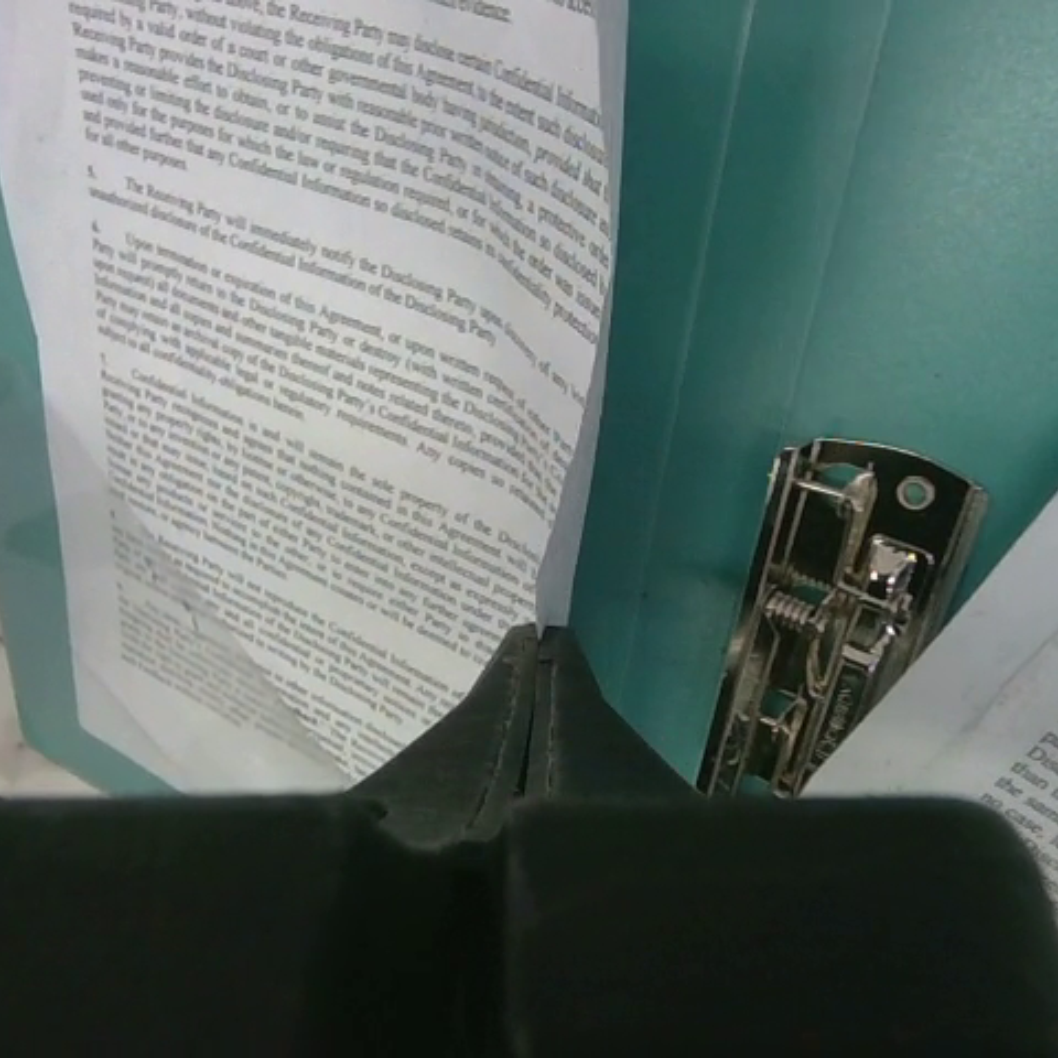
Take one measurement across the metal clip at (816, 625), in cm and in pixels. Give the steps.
Real span ≈ 3.3 cm
Opposite edges: (741, 607), (921, 650)
Apparent span = √((921 − 741)² + (650 − 607)²) = 185 px
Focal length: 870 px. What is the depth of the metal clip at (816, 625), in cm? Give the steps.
Depth = focal length × real span / apparent span = 870 × 3.3 / 185 = 15.5 cm
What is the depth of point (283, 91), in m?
0.176
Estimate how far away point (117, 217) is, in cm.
21.0
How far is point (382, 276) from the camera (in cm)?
18.1
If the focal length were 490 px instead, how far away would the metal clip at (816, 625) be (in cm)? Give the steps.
Depth = focal length × real span / apparent span = 490 × 3.3 / 185 = 8.7 cm
